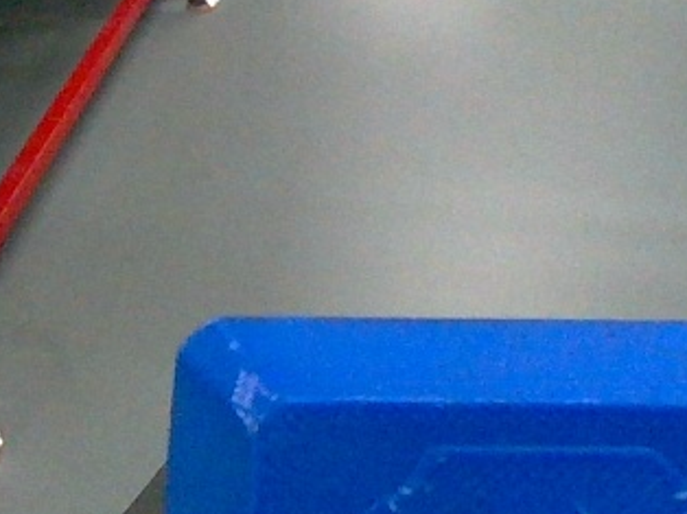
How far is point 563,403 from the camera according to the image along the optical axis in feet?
0.201

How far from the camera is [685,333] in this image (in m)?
0.067

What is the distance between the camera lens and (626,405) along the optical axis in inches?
2.40

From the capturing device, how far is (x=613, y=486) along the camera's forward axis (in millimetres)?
61

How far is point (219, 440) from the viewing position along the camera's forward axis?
0.066 m

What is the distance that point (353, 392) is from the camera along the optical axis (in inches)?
2.48

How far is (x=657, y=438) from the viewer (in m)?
0.061

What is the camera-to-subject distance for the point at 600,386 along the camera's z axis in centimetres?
6.2

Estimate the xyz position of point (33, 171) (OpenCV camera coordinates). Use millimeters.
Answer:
(-535, -149, 1542)

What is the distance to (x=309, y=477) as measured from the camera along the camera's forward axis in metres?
0.063
